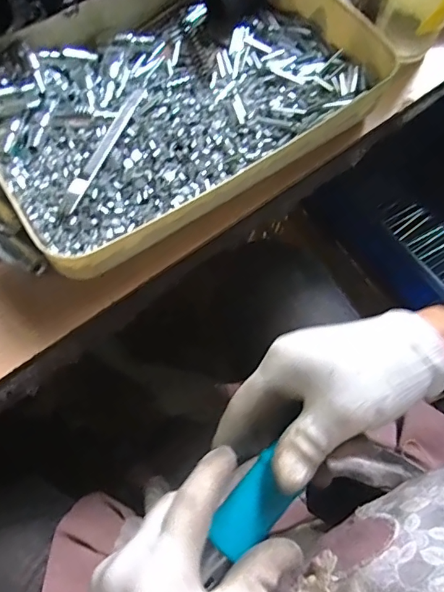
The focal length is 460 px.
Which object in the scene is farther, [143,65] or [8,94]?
[143,65]

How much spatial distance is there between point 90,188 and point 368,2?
0.325 meters

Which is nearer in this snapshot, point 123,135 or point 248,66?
point 123,135

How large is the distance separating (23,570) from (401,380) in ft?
1.252

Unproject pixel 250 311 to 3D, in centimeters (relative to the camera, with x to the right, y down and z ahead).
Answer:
(3.4, 2.0, 56.4)

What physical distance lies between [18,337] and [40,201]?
4.01 inches

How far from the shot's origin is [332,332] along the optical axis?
276 mm

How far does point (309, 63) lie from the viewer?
0.431 metres

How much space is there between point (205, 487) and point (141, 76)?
355 millimetres

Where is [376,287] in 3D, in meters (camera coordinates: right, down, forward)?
(0.238, -0.012, 0.733)

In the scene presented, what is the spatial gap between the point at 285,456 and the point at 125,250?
17.6cm

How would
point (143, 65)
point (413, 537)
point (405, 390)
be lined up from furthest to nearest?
point (143, 65) > point (405, 390) > point (413, 537)

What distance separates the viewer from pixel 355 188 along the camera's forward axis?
0.972 meters

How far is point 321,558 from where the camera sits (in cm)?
25.1

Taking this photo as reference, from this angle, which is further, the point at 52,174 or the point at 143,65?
the point at 143,65

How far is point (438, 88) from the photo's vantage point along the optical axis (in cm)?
45.8

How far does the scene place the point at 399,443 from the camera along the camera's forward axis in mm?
428

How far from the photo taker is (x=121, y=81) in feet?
1.346

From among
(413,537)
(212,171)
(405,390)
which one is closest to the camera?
(413,537)

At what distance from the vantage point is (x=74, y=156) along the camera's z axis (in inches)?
14.27

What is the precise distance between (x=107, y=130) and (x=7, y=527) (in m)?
0.390

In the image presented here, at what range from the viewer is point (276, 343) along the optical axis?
0.278 metres

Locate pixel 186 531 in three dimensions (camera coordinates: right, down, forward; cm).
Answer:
(-1.8, 11.7, 22.3)
